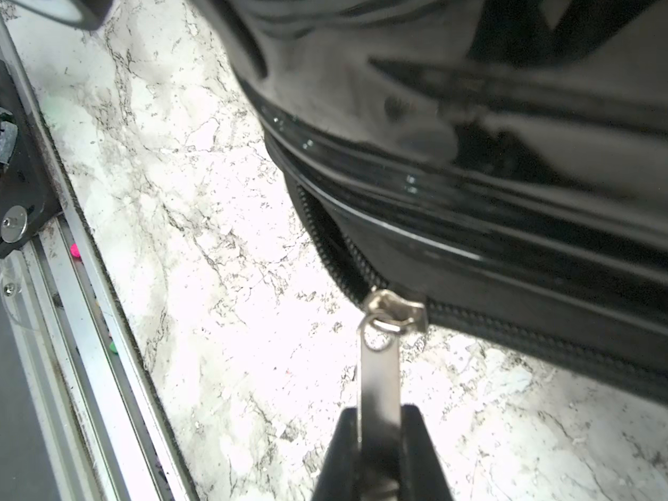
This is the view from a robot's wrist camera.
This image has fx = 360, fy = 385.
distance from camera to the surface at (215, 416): 10 in.
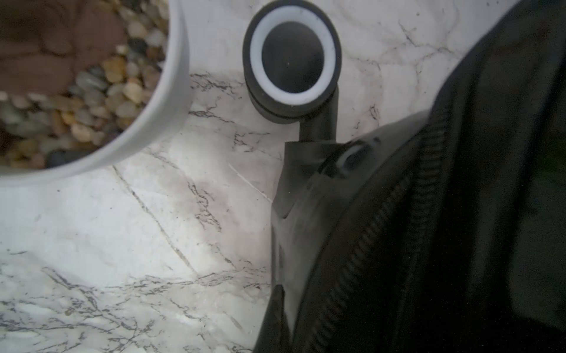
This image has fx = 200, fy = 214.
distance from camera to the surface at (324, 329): 2 in.
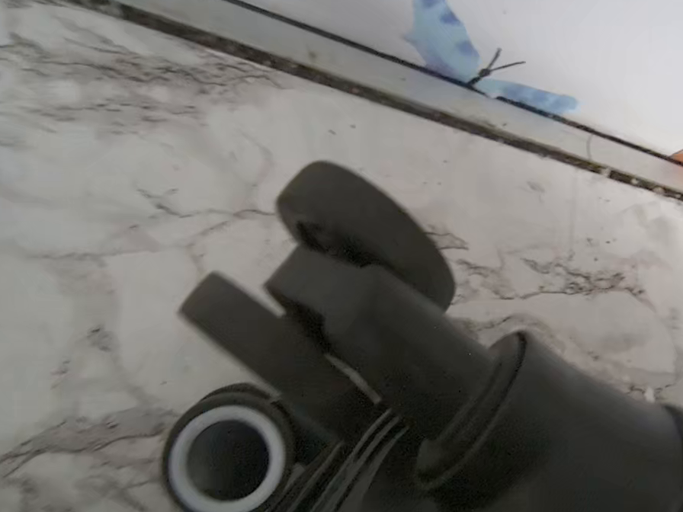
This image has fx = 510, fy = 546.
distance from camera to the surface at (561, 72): 12 in.
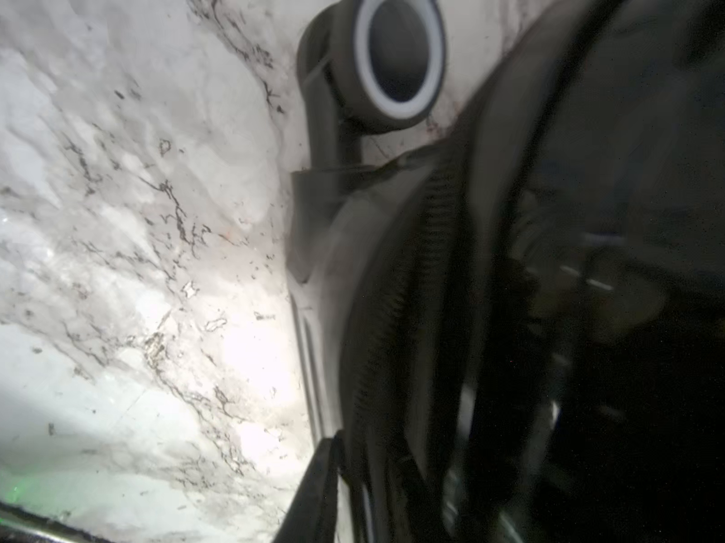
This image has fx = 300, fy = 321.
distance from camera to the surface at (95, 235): 5 in.
